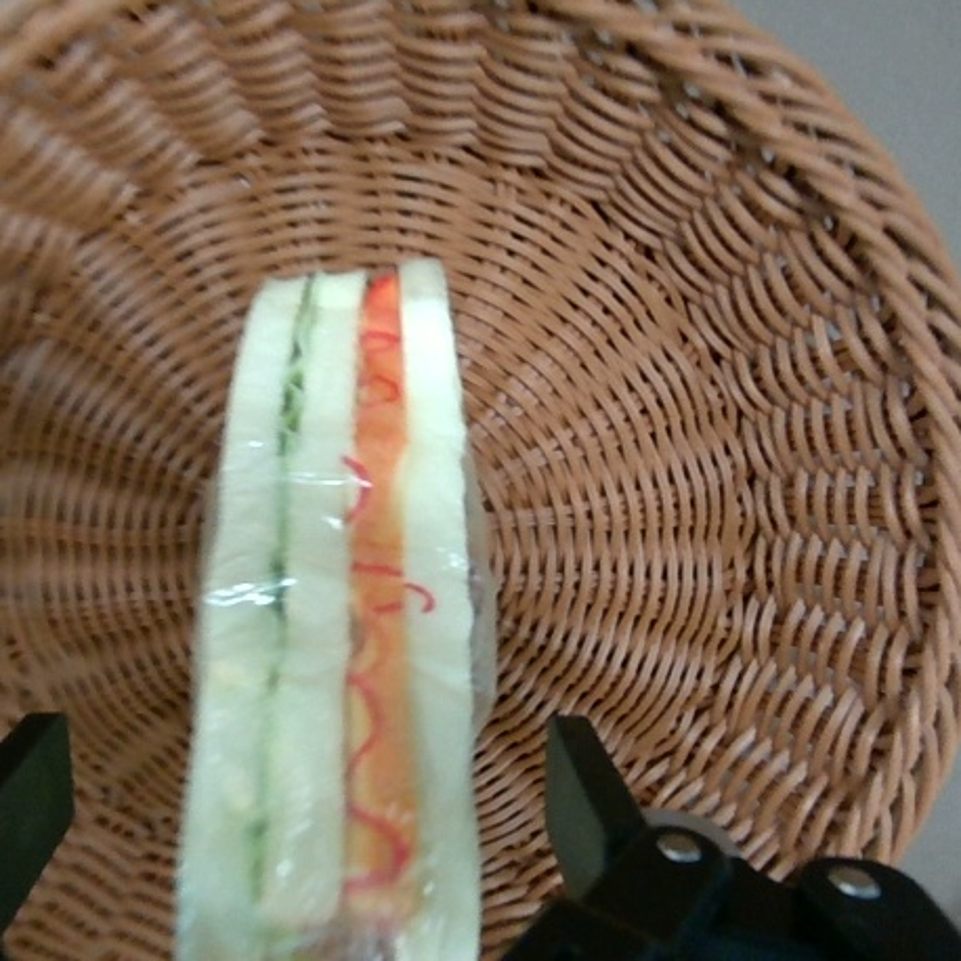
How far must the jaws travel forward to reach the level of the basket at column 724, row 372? About 6.5 centimeters.
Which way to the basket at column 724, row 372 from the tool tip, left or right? Going by the photo, right.
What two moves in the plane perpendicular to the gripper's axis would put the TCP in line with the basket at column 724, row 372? It's 10.6 centimeters right and 6.8 centimeters up in the gripper's frame.
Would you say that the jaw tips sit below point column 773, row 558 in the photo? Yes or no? Yes.
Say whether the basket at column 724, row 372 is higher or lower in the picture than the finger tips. In the picture, the basket at column 724, row 372 appears higher than the finger tips.
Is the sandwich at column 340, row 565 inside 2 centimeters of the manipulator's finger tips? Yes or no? no
